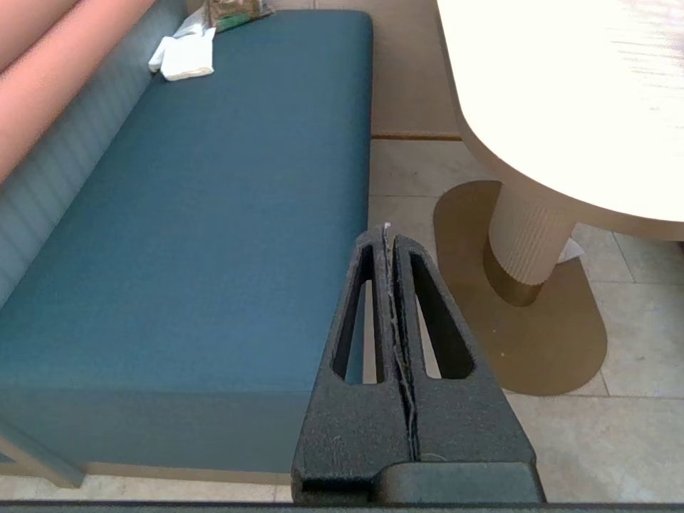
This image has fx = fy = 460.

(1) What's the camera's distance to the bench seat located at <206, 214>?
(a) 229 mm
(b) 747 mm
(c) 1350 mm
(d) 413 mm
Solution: (b) 747 mm
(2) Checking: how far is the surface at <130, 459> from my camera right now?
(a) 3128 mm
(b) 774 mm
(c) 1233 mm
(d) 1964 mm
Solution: (b) 774 mm
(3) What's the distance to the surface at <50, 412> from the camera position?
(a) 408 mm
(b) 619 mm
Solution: (b) 619 mm
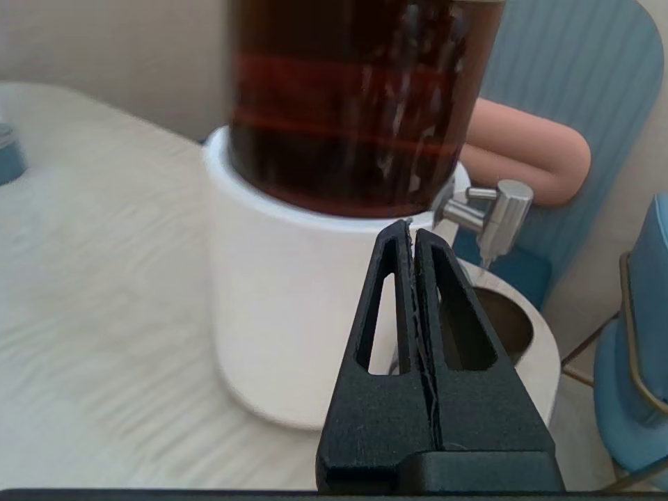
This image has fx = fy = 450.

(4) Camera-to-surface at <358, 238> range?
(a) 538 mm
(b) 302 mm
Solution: (b) 302 mm
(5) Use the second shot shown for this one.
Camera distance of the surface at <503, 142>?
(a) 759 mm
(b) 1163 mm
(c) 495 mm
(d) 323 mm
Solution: (b) 1163 mm
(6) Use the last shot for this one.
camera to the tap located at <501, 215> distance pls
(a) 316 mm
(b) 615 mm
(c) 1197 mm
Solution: (a) 316 mm
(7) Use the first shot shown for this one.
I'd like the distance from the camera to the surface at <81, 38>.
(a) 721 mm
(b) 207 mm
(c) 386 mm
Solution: (a) 721 mm
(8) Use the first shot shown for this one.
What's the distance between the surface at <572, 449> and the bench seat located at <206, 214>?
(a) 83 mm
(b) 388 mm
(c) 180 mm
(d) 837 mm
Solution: (d) 837 mm
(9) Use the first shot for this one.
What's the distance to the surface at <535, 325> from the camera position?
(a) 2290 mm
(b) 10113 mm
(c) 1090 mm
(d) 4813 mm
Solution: (c) 1090 mm
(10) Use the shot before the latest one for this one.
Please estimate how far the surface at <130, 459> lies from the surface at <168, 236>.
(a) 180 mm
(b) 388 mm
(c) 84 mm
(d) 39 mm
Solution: (b) 388 mm
